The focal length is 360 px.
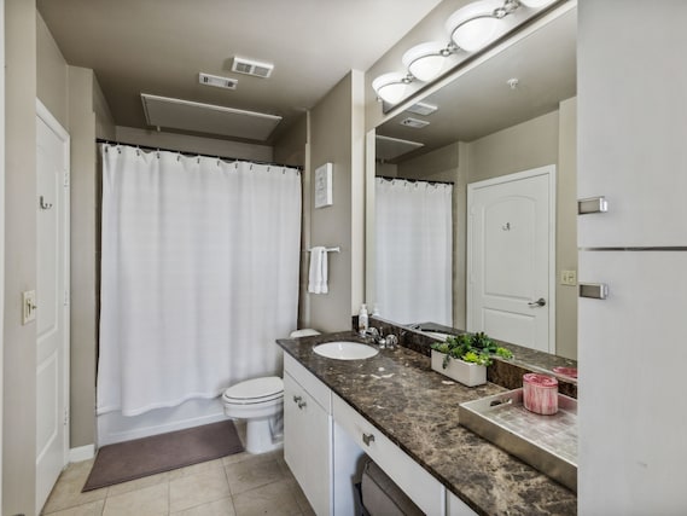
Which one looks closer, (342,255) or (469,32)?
(469,32)

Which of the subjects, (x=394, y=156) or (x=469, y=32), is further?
(x=394, y=156)

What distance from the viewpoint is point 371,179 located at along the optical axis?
7.60 ft

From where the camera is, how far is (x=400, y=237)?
2.24m

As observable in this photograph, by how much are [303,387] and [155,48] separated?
6.91 feet

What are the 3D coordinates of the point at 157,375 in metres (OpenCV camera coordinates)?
(-1.31, 0.83, 2.60)

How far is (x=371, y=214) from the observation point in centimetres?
233

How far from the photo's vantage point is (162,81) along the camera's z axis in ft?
8.33

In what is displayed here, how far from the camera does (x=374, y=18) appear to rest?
1.86 metres

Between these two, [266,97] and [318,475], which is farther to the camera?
[266,97]

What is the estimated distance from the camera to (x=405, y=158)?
2117mm

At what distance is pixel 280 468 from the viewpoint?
2270 millimetres

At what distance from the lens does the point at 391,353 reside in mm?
1928

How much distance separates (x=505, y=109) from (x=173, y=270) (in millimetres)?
2340

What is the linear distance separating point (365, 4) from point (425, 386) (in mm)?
1784

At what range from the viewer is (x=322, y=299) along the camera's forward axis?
2.82 m

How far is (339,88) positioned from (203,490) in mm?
2659

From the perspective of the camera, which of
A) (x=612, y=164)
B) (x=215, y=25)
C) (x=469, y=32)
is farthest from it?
(x=215, y=25)

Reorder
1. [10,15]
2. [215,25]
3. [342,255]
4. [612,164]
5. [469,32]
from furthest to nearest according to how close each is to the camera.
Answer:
[342,255]
[215,25]
[469,32]
[10,15]
[612,164]

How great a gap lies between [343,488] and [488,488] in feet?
3.03

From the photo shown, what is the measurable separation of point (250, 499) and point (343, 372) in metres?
1.02

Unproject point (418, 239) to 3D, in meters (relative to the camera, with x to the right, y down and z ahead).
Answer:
(0.44, -0.11, 2.10)

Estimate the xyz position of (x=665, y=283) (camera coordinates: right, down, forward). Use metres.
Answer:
(0.41, 0.03, 0.45)
